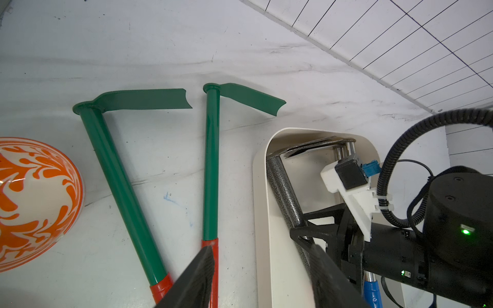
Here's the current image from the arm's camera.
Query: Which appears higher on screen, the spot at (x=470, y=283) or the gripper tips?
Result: The gripper tips are higher in the frame.
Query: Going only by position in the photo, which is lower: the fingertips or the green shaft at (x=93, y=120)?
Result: In the photo, the fingertips appear lower than the green shaft at (x=93, y=120).
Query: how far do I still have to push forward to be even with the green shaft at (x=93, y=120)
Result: Something like 0.149 meters.
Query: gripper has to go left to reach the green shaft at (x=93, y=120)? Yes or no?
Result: yes
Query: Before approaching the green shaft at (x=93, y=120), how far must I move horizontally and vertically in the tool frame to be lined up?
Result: Shift 0.202 meters left and 0.027 meters up.
